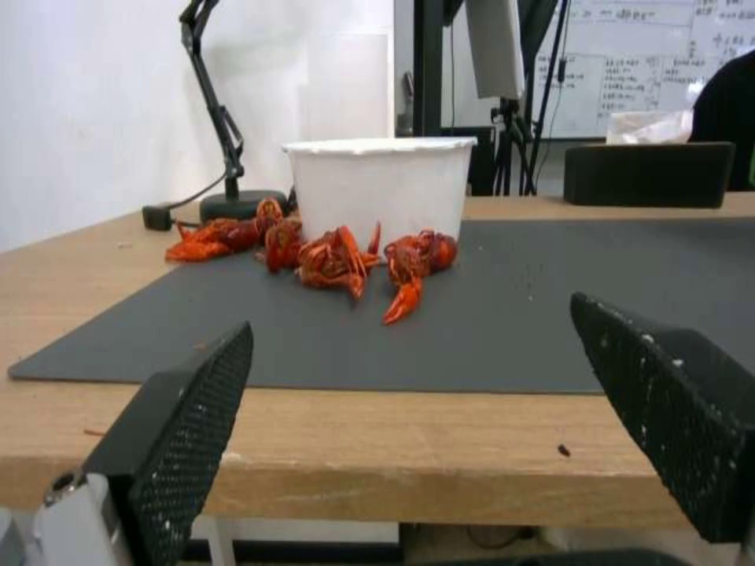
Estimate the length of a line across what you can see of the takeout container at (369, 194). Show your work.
Physical span ≈ 17.8 cm
Opposite edges: (297, 196), (464, 193)
Apparent span = sqrt((464 - 297)^2 + (196 - 193)^2) = 167 px
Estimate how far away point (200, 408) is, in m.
0.089
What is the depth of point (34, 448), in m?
0.178
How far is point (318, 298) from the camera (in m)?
0.322
